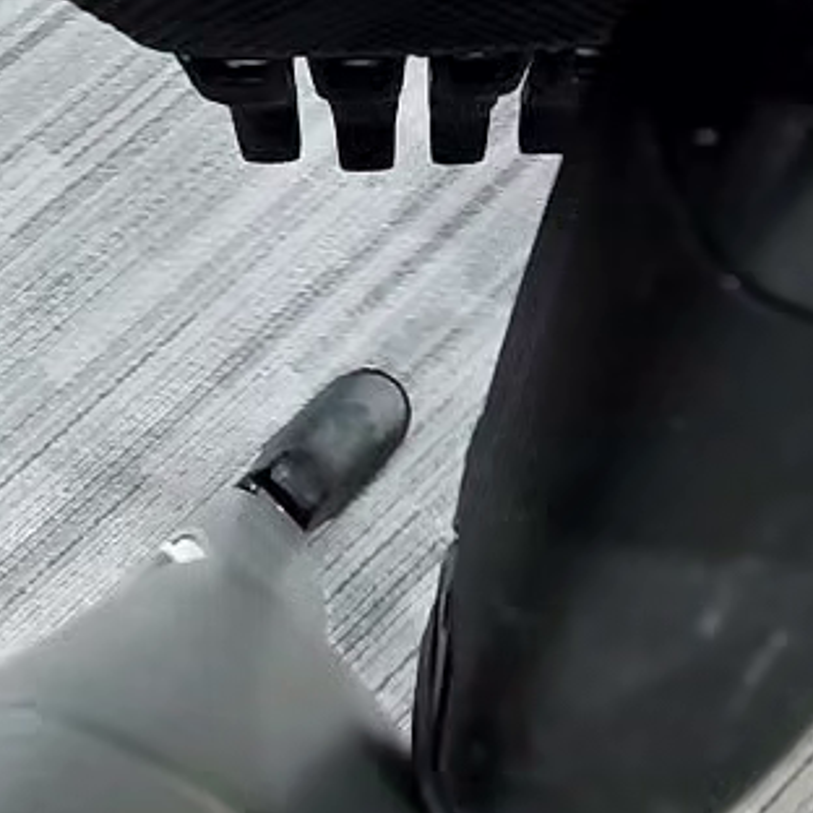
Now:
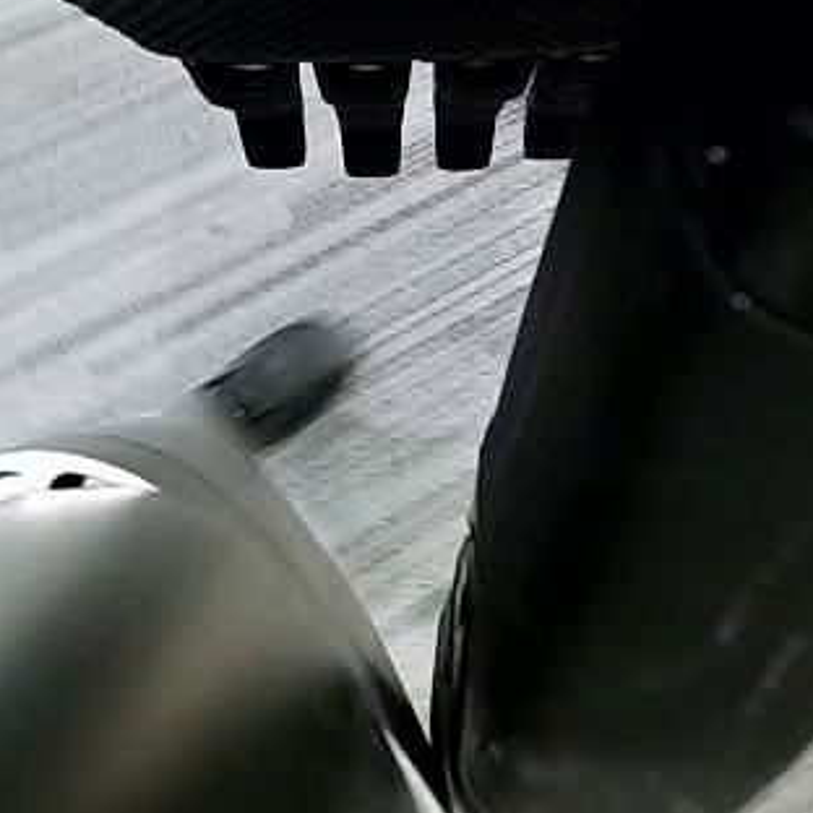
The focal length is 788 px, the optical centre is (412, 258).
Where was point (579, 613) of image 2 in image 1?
on the gripper
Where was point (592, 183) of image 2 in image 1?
on the gripper
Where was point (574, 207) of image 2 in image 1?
on the gripper
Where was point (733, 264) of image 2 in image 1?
on the gripper
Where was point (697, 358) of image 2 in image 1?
on the gripper
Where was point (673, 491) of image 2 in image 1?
on the gripper
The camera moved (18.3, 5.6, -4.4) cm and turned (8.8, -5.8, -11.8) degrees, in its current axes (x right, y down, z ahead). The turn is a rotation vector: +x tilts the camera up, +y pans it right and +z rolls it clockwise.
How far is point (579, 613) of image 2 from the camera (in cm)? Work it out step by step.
In image 1: it moves with the camera, so can't triangulate
Estimated depth ≈ 6.5 cm
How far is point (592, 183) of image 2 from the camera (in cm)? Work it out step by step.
In image 1: it moves with the camera, so can't triangulate
Estimated depth ≈ 5.5 cm
